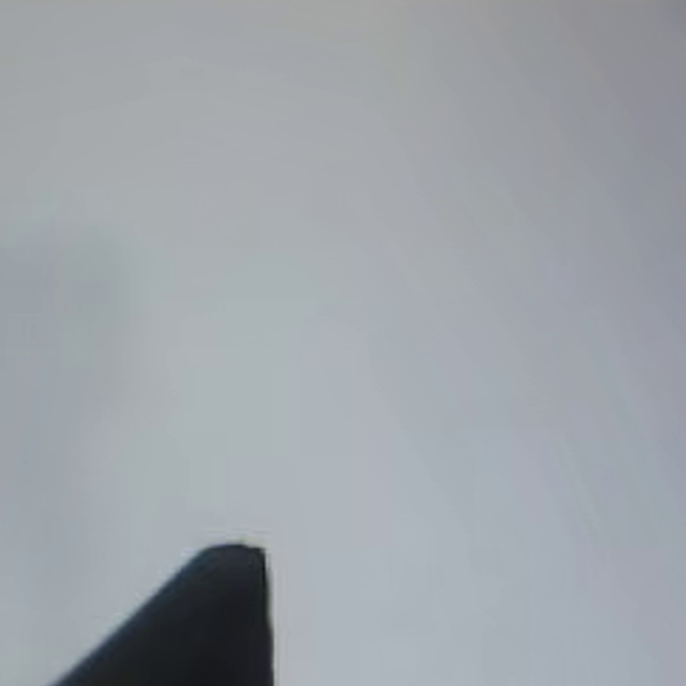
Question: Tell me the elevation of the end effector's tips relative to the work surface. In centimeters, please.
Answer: The tool tip's height over the work surface is 22.8 centimetres.

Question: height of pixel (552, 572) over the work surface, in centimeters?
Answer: Measured up from the work surface, pixel (552, 572) is at 0.0 centimetres.

